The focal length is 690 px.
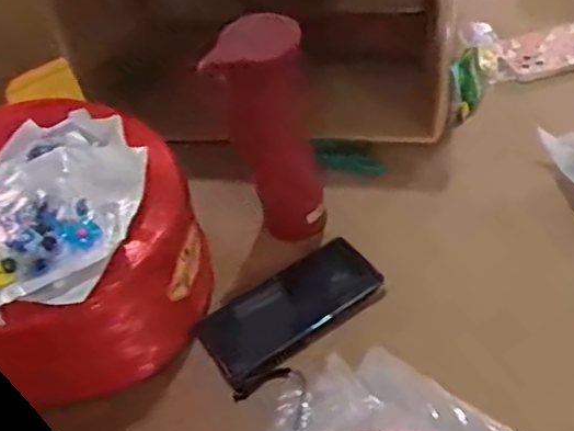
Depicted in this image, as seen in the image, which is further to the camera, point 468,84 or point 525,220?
point 468,84

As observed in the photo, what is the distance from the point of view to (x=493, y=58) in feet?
2.644

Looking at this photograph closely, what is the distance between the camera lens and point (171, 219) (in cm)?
56.5

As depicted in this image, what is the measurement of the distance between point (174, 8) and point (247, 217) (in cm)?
28.7

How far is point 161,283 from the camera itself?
1.806ft

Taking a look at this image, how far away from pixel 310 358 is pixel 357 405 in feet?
0.237

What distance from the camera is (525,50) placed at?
0.834 meters

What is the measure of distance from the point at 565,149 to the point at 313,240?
0.271 metres

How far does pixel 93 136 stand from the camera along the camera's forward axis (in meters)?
0.590

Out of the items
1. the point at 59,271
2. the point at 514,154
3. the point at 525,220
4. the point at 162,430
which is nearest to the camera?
the point at 59,271

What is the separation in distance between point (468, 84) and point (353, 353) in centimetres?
35.0

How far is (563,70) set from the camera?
2.607ft

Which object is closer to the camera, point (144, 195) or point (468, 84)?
point (144, 195)

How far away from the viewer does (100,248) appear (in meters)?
0.511

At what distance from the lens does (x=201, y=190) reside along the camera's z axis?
905mm

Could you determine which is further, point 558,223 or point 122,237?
point 558,223

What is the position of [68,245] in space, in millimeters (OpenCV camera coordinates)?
(-160, 22, 515)

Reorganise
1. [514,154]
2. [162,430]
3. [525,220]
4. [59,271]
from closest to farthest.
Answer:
1. [59,271]
2. [162,430]
3. [525,220]
4. [514,154]

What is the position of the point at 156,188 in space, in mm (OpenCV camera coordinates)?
(-107, -22, 571)

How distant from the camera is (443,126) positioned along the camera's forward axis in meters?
0.735

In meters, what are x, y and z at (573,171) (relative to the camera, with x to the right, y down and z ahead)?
(0.286, -0.044, 0.681)

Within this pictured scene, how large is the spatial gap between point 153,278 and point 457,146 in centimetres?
37.2

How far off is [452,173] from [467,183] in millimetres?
22
